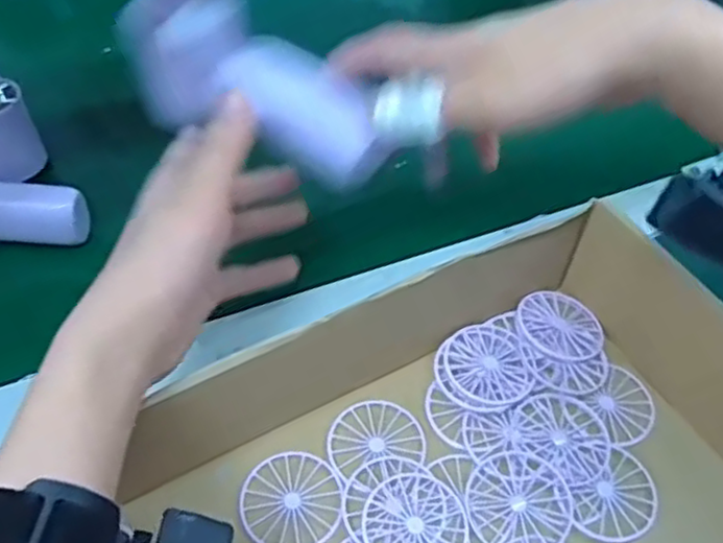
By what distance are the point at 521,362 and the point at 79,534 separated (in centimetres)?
24.4

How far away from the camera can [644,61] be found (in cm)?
27.2

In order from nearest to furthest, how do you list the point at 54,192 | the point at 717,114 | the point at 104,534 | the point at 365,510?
the point at 104,534 < the point at 717,114 < the point at 365,510 < the point at 54,192

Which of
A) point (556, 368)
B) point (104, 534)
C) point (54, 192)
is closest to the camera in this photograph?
point (104, 534)

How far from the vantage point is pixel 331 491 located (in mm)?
352

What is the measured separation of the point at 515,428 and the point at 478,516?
0.052 meters

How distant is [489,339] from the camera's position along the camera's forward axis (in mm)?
401

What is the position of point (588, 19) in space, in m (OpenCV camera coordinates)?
(0.086, -0.095, 0.266)

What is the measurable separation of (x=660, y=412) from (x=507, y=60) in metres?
0.222

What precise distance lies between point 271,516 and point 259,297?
4.70 inches

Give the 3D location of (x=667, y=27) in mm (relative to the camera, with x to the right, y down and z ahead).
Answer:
(114, -91, 263)

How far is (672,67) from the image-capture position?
0.273 m

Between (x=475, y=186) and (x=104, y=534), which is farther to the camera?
(x=475, y=186)

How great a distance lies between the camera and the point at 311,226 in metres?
0.398

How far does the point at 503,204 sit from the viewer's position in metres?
0.410

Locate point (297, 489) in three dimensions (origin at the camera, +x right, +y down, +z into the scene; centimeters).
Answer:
(-3.2, 10.9, 35.4)

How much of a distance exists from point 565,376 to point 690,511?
0.092 meters

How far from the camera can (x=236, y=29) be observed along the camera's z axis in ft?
1.262

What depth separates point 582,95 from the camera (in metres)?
0.281

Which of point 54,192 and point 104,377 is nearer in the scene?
point 104,377

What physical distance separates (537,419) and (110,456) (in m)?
0.222

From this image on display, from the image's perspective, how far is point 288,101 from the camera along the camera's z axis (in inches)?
13.75
